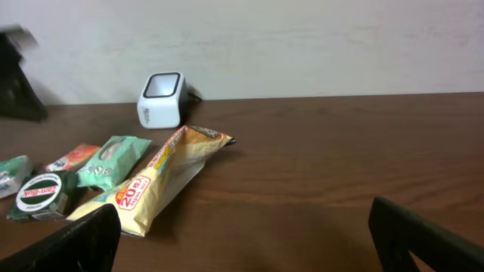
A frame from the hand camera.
Annotating this image, I draw a line starting at the gripper and ending at the teal packet seen at (103, 173). Does it head left or right? Answer in JSON.
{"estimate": "left"}
From the camera's view, does the teal packet seen at (103, 173) add to the count of things on the gripper's left side? Answer in JSON.
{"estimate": "yes"}
